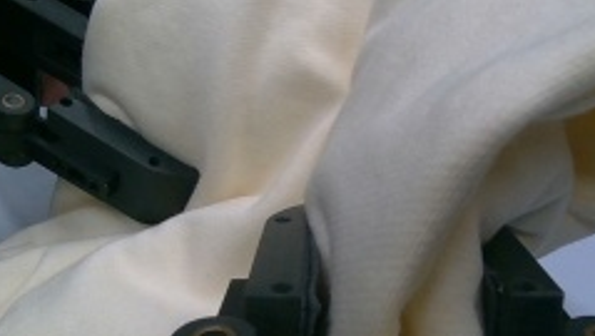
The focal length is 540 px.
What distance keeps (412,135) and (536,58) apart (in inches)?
0.81

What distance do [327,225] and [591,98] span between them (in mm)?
43

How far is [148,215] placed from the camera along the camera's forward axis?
138mm

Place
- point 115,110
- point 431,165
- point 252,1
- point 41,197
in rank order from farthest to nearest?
point 41,197
point 115,110
point 252,1
point 431,165

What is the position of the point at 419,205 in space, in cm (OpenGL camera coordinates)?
(1.7, -0.5, -7.5)

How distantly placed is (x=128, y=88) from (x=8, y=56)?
0.236 ft

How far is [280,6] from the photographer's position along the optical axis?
0.112 m

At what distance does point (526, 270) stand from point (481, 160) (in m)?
0.019

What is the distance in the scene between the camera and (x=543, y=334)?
0.235ft

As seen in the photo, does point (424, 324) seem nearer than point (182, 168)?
Yes

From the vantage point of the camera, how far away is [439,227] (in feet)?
0.242

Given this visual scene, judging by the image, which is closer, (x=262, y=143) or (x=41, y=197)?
(x=262, y=143)

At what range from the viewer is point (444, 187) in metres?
0.074

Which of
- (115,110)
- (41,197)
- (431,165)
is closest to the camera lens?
(431,165)

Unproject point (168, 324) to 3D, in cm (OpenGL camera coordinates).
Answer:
(-2.4, -3.0, -10.2)

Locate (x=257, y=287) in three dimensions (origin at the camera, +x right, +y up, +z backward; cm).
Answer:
(-0.5, -1.6, -7.3)

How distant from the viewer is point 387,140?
0.084m

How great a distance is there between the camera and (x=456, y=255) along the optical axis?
0.078m

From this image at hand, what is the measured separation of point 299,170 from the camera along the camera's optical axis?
0.106 m

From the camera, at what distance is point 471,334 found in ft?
0.250

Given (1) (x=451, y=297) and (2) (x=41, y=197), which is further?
(2) (x=41, y=197)

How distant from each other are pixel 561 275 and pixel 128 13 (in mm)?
204

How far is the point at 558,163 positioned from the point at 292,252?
4.6cm
